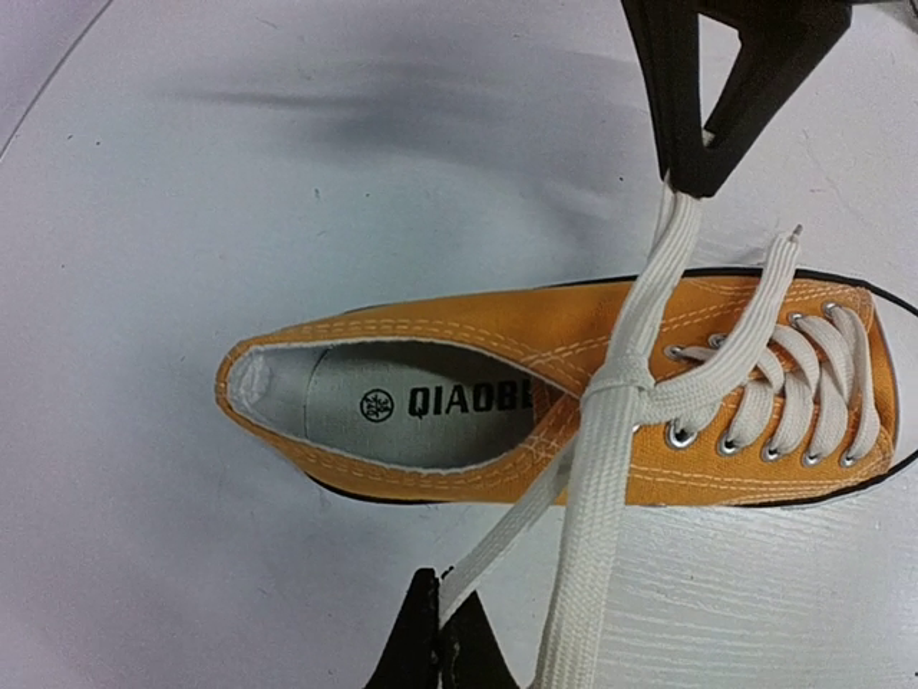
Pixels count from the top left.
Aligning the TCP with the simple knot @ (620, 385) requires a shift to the right.
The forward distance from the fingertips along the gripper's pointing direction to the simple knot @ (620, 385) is 19 millimetres.
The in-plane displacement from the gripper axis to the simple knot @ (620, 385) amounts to 35 millimetres to the right and 37 millimetres up.
